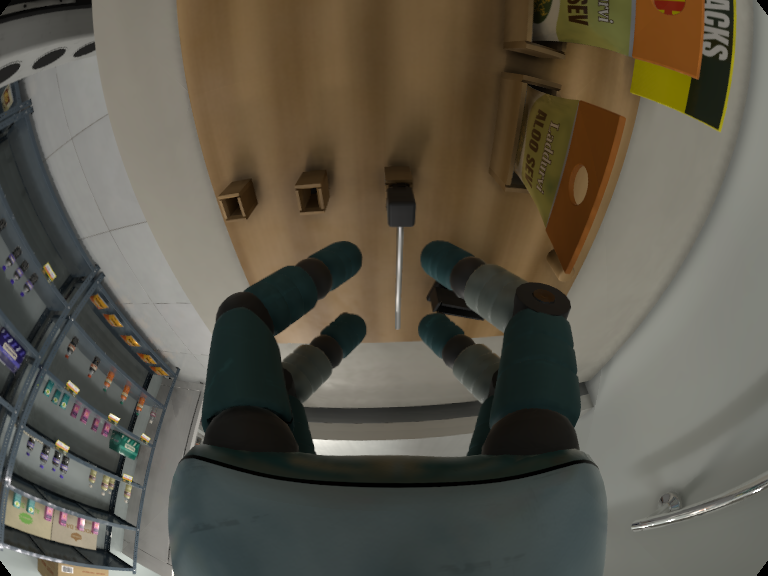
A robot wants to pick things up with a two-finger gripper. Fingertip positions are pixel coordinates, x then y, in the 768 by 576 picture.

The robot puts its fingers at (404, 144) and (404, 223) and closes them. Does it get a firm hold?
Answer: Yes

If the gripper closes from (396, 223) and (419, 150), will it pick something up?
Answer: Yes

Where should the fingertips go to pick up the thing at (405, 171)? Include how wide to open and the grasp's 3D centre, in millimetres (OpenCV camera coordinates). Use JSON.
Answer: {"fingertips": [[365, 187], [429, 187]], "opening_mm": 37, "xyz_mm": [8, -58, 157]}

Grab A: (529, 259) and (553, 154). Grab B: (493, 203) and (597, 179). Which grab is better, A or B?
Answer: B

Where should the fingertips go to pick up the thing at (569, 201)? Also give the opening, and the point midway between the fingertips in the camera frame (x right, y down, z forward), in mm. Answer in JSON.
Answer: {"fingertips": [[533, 244], [583, 75]], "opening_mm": 75, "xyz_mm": [67, -46, 86]}

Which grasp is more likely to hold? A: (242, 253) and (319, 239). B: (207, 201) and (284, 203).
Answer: B

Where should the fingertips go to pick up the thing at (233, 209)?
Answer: [[218, 216], [273, 174]]

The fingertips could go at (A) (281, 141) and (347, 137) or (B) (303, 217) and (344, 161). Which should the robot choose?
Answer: B

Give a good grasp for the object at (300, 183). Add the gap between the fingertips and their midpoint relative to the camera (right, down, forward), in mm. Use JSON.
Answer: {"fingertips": [[285, 190], [345, 185]], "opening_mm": 38, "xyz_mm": [-42, -61, 162]}

